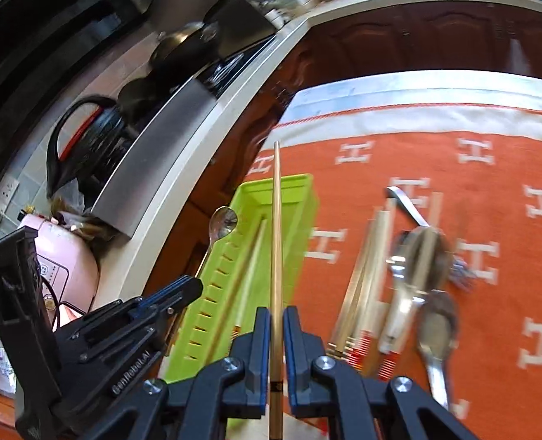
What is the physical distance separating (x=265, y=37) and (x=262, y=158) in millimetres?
658

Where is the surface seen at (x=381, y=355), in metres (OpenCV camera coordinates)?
(0.098, 0.117, 0.183)

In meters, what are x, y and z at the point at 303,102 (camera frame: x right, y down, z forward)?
(0.070, -0.262, 0.516)

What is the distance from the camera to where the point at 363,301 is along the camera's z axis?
223 mm

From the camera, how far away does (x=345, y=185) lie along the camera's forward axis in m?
0.320

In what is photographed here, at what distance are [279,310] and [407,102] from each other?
398mm

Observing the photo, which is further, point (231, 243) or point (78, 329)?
point (231, 243)

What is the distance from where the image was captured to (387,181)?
286mm

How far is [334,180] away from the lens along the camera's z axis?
33.5 cm

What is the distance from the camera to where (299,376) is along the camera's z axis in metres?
0.070

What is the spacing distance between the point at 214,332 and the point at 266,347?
24.9 cm

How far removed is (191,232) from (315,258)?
26.1 cm

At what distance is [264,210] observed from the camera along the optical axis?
1.233 feet

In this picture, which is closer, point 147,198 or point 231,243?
point 231,243

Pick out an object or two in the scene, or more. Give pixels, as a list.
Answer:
- orange cloth [522,294]
- long chopstick [277,228]

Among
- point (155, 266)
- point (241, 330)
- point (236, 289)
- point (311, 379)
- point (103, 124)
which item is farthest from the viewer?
point (103, 124)

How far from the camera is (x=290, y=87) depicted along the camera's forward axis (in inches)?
26.18

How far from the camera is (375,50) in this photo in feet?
2.367
